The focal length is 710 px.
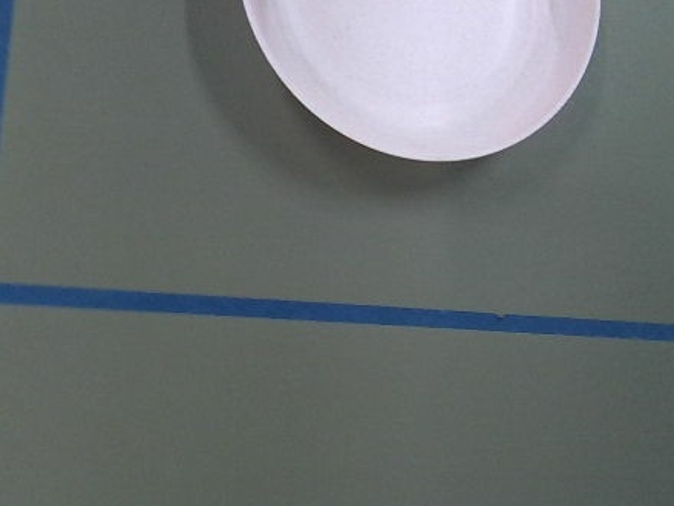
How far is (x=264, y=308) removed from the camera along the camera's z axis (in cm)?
35.8

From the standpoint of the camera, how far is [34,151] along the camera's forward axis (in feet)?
1.109

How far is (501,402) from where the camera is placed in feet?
1.265

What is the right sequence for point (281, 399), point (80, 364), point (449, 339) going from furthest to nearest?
point (449, 339) > point (281, 399) > point (80, 364)

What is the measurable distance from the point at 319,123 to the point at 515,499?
22.6 centimetres

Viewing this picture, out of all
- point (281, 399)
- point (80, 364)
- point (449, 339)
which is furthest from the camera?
point (449, 339)

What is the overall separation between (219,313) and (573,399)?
0.201 m

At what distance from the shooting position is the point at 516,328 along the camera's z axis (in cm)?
39.3

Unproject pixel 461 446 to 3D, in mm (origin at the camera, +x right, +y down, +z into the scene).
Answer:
(66, 103, 377)

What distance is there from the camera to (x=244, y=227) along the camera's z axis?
1.181 feet

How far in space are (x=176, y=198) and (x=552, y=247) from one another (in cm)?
20.8

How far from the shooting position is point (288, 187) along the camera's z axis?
1.207 ft

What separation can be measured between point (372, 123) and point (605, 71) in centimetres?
15.5

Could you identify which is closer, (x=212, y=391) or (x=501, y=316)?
(x=212, y=391)

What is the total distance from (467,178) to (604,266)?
95 mm

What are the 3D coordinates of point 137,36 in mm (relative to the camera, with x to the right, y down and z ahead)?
(-100, -108, 356)

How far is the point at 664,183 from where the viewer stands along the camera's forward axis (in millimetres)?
426

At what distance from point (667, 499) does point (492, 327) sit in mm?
144

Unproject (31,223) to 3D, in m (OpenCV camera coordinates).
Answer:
(-0.145, -0.014, 0.334)

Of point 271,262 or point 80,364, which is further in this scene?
point 271,262

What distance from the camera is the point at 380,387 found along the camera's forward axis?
1.212 feet

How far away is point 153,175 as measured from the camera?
13.82 inches

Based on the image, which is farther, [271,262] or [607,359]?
[607,359]
